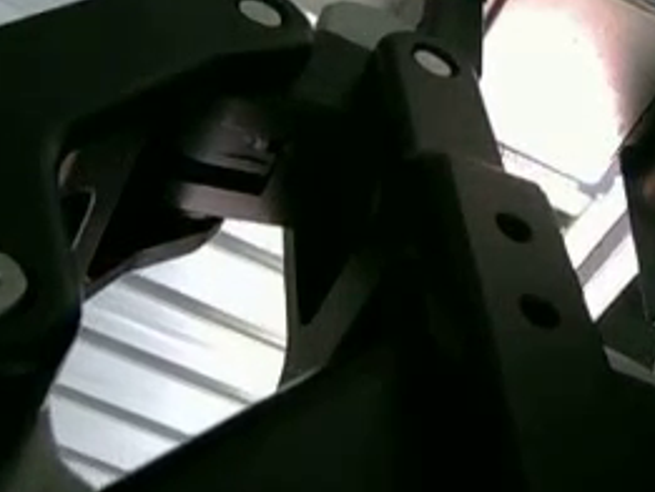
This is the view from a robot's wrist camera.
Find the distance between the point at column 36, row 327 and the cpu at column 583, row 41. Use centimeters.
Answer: The distance is about 9.8 cm.
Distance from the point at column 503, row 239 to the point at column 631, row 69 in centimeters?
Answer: Straight line: 7.1 cm.
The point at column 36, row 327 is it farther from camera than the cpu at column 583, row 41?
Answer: no
